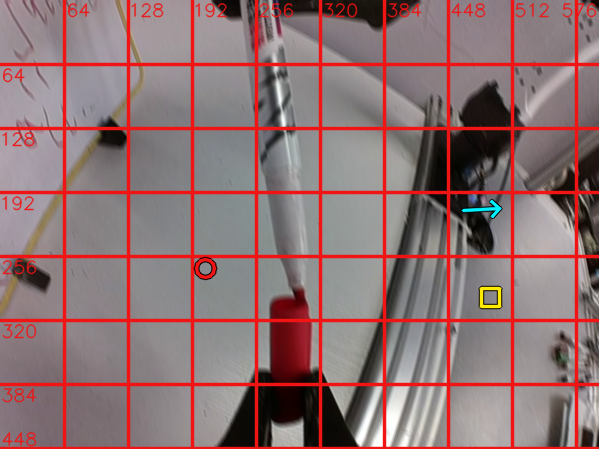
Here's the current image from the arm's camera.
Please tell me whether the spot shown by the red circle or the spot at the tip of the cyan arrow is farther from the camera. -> spot at the tip of the cyan arrow
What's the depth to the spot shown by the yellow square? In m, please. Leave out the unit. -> 0.36
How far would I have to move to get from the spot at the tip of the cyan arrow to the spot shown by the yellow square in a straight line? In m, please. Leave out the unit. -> 0.20
